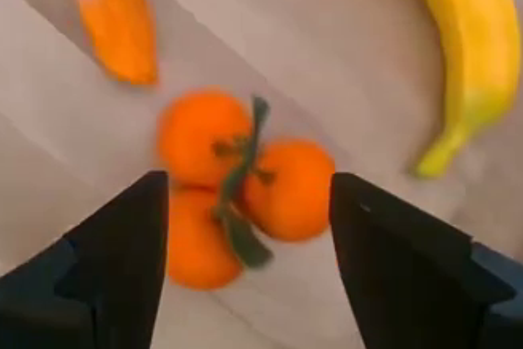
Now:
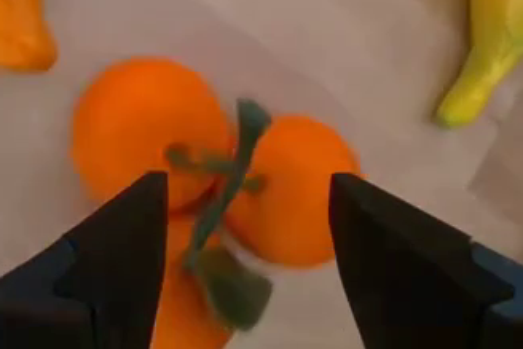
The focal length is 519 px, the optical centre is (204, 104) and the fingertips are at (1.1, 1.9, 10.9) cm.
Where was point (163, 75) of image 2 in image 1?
[220, 99]
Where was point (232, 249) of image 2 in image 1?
[244, 220]
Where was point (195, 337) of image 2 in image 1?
[218, 264]
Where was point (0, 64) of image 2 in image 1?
[129, 78]
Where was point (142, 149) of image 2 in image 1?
[199, 143]
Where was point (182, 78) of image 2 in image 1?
[235, 107]
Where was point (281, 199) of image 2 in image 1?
[285, 190]
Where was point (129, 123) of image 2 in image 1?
[197, 127]
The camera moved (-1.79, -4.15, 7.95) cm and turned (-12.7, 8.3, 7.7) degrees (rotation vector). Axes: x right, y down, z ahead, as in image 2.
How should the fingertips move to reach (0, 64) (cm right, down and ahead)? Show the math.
In image 1: (129, 78)
Lens distortion: small
Corrected for the turn = (129, 78) rotated by (12.7, -8.3, -7.7) degrees = (35, -27)
Disparity in y = -27 - 64 = -91 px
Pixels from centre = -27 - 104 = -131 px
Depth = (focal length × move down - pixels from centre × move ahead) / disparity = (519 × (-4.15) - (-131) × 7.95) / (-91) = (-2153.85 - (-1041.45)) / (-91) = -1112.4 / (-91) = 12.2 cm
Right of the camera = (x - centre x) × depth / focal length = (0 - 204) × 12.2 / 519 = -4.8 cm
Down from the camera = (y - centre y) × depth / focal length = (64 - 104) × 12.2 / 519 = -0.9 cm
Offset = (right, down, depth) - fingertips = (-4.8, -0.9, 12.2) - (1.1, 1.9, 10.9) = (-5.9, -2.8, 1.3) cm
Between the fingers? no
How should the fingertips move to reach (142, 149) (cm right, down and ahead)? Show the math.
In image 1: (199, 143)
Lens distortion: small
Corrected for the turn = (199, 143) rotated by (12.7, -8.3, -7.7) degrees = (120, 33)
Disparity in y = 33 - 149 = -116 px
Pixels from centre = 33 - 104 = -71 px
Depth = (focal length × move down - pixels from centre × move ahead) / disparity = (519 × (-4.15) - (-71) × 7.95) / (-116) = (-2153.85 - (-564.45)) / (-116) = -1589.4 / (-116) = 13.7 cm
Right of the camera = (x - centre x) × depth / focal length = (142 - 204) × 13.7 / 519 = -1.6 cm
Down from the camera = (y - centre y) × depth / focal length = (149 - 104) × 13.7 / 519 = 1.2 cm
Offset = (right, down, depth) - fingertips = (-1.6, 1.2, 13.7) - (1.1, 1.9, 10.9) = (-2.7, -0.7, 2.8) cm
Between the fingers? no
